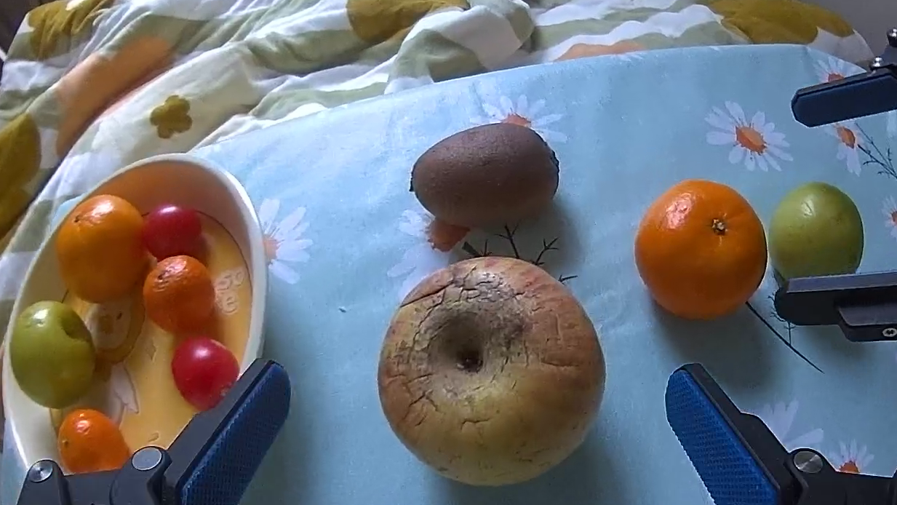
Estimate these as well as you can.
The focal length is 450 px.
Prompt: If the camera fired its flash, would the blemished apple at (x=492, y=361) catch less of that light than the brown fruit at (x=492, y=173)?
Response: No

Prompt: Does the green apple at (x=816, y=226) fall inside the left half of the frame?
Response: No

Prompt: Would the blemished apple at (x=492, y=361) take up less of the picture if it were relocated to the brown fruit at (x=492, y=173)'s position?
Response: Yes

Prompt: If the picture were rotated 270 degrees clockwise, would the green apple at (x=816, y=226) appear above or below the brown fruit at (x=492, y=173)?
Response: Above

